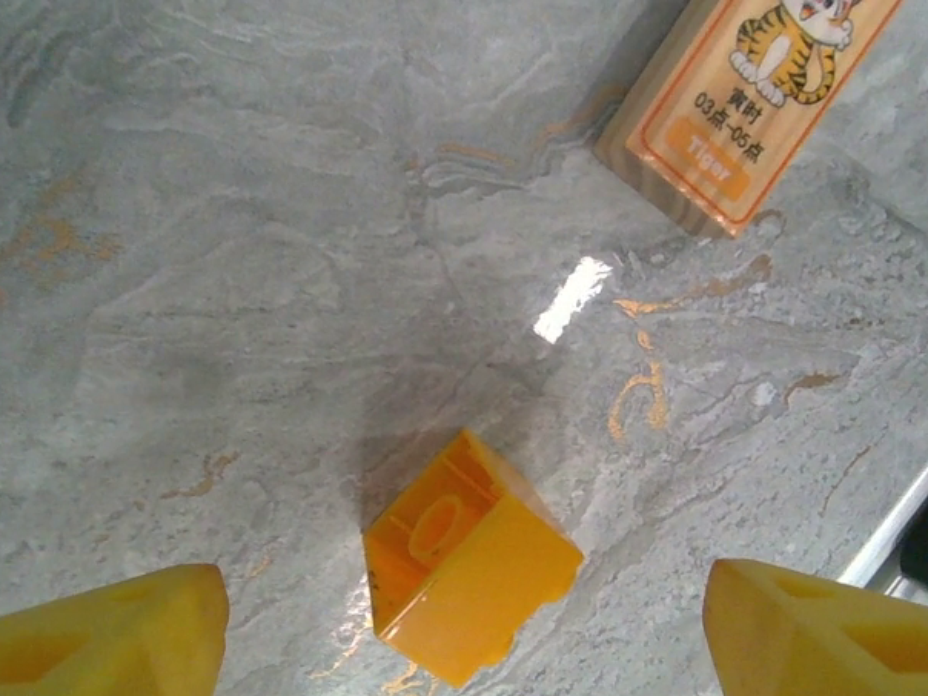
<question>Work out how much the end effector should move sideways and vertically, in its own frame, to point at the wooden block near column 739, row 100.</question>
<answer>4.7 centimetres right and 6.9 centimetres up.</answer>
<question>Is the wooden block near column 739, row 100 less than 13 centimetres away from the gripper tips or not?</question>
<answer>Yep.</answer>
